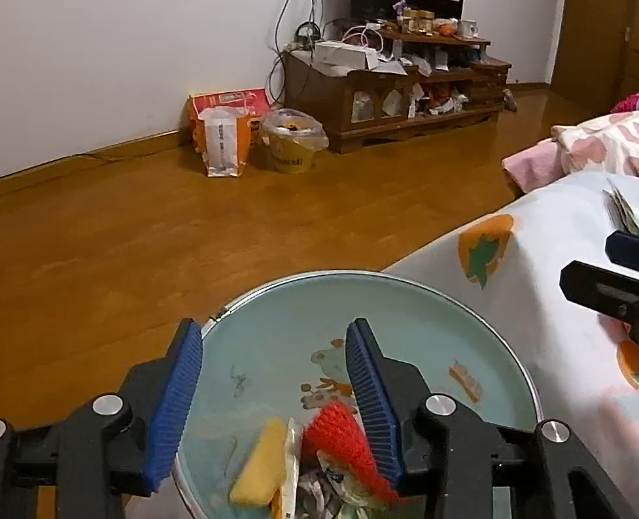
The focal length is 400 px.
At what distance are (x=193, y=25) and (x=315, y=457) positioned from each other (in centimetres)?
179.9

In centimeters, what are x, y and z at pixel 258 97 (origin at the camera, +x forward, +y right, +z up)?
(174.1, -27.3, 74.8)

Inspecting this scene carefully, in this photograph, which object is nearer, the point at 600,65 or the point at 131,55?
the point at 131,55

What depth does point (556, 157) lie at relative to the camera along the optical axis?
985 millimetres

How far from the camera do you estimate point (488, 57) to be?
2.295 metres

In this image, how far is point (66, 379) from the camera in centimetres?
83.1

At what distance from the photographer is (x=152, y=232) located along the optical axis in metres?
1.297

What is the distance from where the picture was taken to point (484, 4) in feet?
8.085

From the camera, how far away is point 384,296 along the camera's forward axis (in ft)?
0.998

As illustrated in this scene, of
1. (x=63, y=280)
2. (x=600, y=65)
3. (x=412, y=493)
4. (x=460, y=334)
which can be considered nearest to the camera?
(x=412, y=493)

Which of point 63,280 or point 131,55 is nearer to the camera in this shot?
point 63,280

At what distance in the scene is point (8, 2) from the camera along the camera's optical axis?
98.3 cm

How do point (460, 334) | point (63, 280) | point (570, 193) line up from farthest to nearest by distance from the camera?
point (63, 280) > point (570, 193) > point (460, 334)

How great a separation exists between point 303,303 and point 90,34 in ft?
5.457

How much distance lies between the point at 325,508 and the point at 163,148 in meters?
1.793

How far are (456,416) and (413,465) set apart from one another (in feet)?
0.048

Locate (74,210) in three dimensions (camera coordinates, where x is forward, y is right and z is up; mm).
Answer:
(1353, -947, 179)

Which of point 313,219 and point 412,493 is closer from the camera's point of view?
point 412,493

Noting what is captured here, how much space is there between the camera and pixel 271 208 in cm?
145.7

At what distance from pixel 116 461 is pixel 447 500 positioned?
60 mm

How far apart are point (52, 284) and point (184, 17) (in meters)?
1.264

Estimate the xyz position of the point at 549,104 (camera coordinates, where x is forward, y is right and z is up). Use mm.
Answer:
(3191, 2241, 1399)

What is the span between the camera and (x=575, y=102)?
344.1 cm
